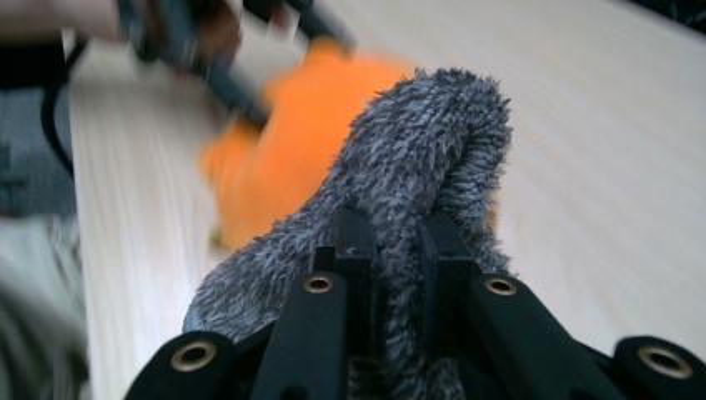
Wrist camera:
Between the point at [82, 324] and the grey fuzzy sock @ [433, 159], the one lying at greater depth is the point at [82, 324].
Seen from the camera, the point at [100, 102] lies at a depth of 29.8 centimeters.
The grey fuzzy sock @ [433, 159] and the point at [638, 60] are 40.2 centimeters apart.
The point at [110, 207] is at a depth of 23.1 centimeters.
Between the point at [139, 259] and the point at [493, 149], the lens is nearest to the point at [493, 149].
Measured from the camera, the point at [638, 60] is 35.9 centimeters away.
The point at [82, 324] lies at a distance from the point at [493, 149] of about 32.6 centimeters.
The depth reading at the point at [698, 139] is 28.7 centimeters.
